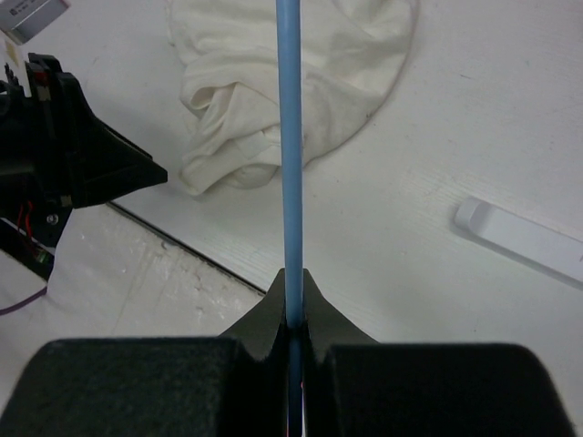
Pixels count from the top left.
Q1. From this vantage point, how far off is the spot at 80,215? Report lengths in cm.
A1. I'd estimate 44.1 cm.

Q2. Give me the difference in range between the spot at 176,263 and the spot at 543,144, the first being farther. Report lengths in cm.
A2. It's 8.4 cm farther away.

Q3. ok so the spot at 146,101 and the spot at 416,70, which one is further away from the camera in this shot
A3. The spot at 146,101 is the farther one.

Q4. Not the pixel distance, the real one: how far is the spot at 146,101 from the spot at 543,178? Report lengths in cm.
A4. That's roughly 43.8 cm.

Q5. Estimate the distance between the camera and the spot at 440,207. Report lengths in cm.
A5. I'd estimate 33.3 cm.

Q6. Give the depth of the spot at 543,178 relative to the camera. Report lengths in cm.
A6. 31.1 cm, roughly.

